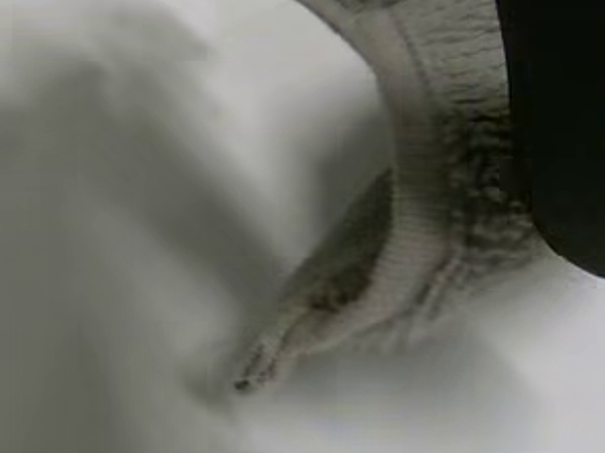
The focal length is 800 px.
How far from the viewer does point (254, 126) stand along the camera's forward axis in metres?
0.20

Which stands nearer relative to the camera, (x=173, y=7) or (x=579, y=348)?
(x=579, y=348)

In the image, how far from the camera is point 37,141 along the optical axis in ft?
0.64

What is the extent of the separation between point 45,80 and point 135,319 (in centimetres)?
7.7

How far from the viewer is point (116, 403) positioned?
0.16m

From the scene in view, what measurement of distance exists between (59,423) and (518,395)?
0.300 feet

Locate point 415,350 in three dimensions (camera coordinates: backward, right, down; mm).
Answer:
(-170, 23, 25)

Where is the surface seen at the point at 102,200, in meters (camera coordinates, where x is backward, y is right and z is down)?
(-0.187, -0.048, -0.006)

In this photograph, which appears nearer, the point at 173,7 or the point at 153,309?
the point at 153,309

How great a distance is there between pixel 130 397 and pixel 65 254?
3.8cm

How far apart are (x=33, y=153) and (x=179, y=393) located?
0.07 meters

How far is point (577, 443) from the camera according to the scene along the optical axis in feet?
0.53

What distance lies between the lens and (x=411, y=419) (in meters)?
0.16

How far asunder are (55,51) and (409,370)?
12.7 centimetres

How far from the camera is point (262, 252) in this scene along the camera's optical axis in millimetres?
181

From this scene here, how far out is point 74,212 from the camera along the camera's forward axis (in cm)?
18.4

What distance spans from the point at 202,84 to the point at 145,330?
2.77 inches

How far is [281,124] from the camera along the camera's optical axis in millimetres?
200

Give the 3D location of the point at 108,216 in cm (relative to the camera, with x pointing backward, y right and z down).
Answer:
(-18.5, -4.6, -0.2)

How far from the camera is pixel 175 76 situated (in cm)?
20.7
